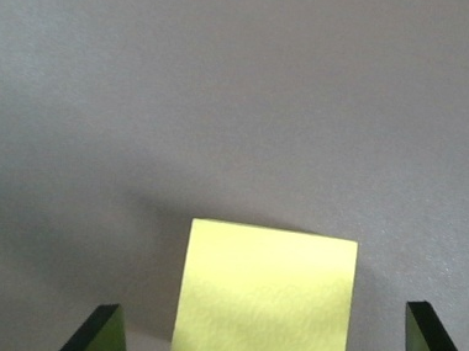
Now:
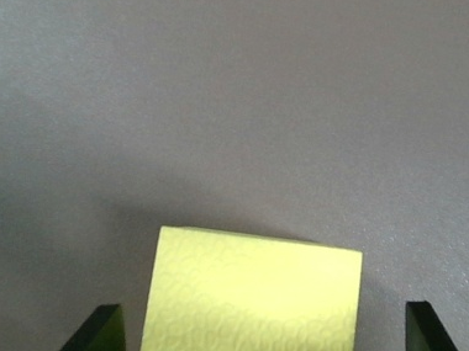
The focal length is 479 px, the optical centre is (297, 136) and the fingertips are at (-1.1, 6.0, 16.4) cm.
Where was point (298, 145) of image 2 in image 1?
[302, 149]
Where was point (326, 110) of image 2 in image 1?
[327, 117]
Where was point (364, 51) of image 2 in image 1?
[361, 65]
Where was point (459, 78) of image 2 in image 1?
[445, 91]
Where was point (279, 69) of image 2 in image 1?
[286, 80]
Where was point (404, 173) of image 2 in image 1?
[394, 174]
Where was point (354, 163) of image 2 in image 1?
[352, 165]
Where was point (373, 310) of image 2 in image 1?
[365, 293]
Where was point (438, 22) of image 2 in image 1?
[427, 41]
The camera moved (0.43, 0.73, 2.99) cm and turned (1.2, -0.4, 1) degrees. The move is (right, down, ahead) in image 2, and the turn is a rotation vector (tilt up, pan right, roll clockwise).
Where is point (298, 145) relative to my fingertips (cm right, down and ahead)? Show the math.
Match in image 1: (302, 149)
Lens distortion: small
Without the rotation = (302, 149) rotated by (-1.2, 0.4, -1) degrees = (306, 159)
Parallax in y = 159 - 145 = 14 px
Pixels from centre = 159 - 136 = 23 px
Depth = (focal length · move down - pixels from centre · move ahead) / parallax = (479 · 0.73 - 23 · 2.99) / 14 = (349.67 - 68.77) / 14 = 280.9 / 14 = 20.1 cm
Right of the camera = (x - centre x) · depth / focal length = (298 - 297) · 20.1 / 479 = 0.0 cm
Down from the camera = (y - centre y) · depth / focal length = (145 - 136) · 20.1 / 479 = 0.4 cm
Offset = (right, down, depth) - fingertips = (0.0, 0.4, 20.1) - (-1.1, 6.0, 16.4) = (1.1, -5.6, 3.7) cm
Between the fingers? no
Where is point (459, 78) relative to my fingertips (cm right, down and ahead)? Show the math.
Match in image 1: (445, 91)
Lens distortion: small
Without the rotation = (445, 91) rotated by (-1.2, 0.4, -1) degrees = (448, 98)
Parallax in y = 98 - 78 = 20 px
Pixels from centre = 98 - 136 = -38 px
Depth = (focal length · move down - pixels from centre · move ahead) / parallax = (479 · 0.73 - (-38) · 2.99) / 20 = (349.67 - (-113.62)) / 20 = 463.29 / 20 = 23.2 cm
Right of the camera = (x - centre x) · depth / focal length = (459 - 297) · 23.2 / 479 = 7.8 cm
Down from the camera = (y - centre y) · depth / focal length = (78 - 136) · 23.2 / 479 = -2.8 cm
Offset = (right, down, depth) - fingertips = (7.8, -2.8, 23.2) - (-1.1, 6.0, 16.4) = (8.9, -8.8, 6.8) cm
Between the fingers? no
